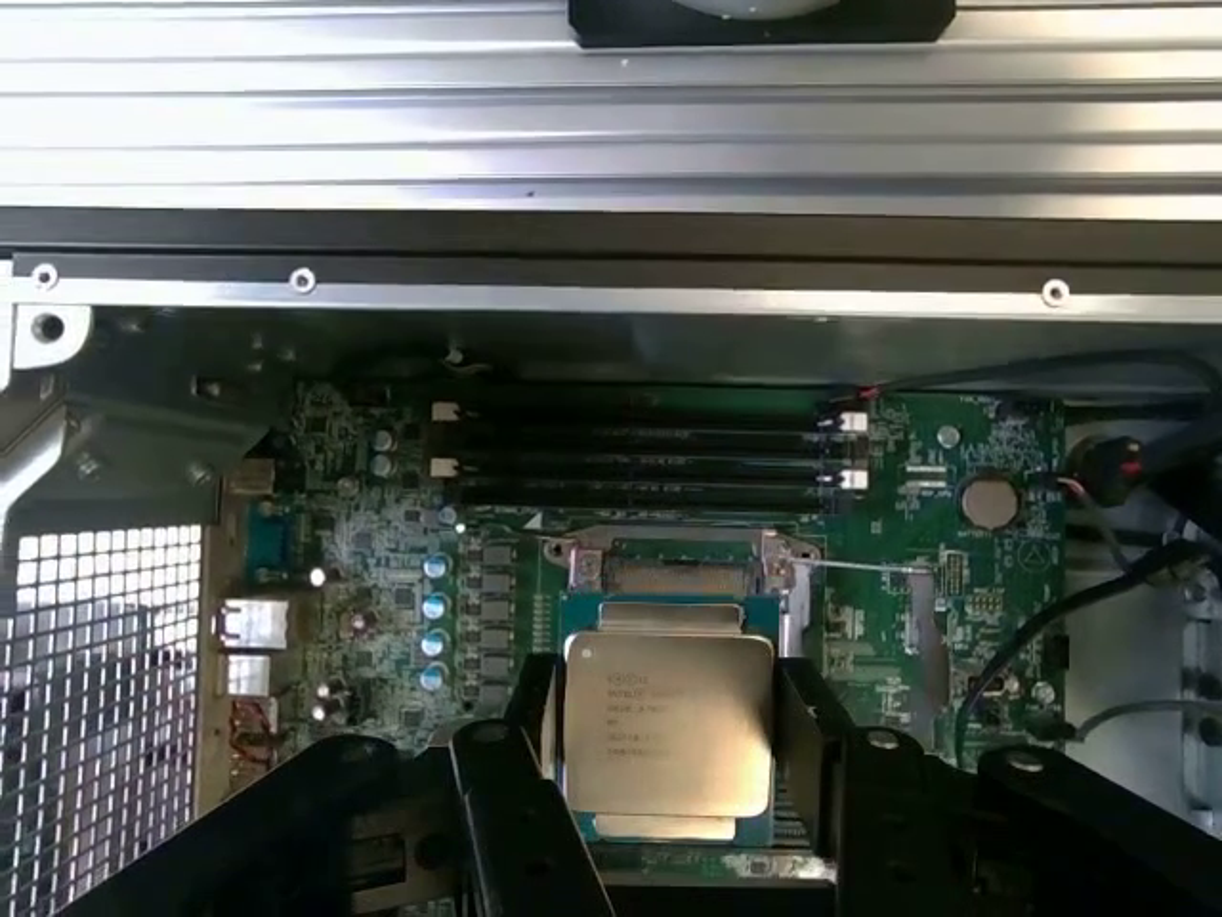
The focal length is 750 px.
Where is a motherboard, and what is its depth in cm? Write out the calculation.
Pixel: (447, 526)
Edges: (245, 567), (1062, 569)
Size in pixels = √((1062 − 245)² + (569 − 567)²) = 817 px
Real size ≈ 31.0 cm
Distance from the camera = focal length × real size ÷ size in pixels = 750 × 31.0 ÷ 817 = 28.5 cm
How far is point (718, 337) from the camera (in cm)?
21.5
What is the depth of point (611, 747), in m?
0.135
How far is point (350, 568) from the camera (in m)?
0.293
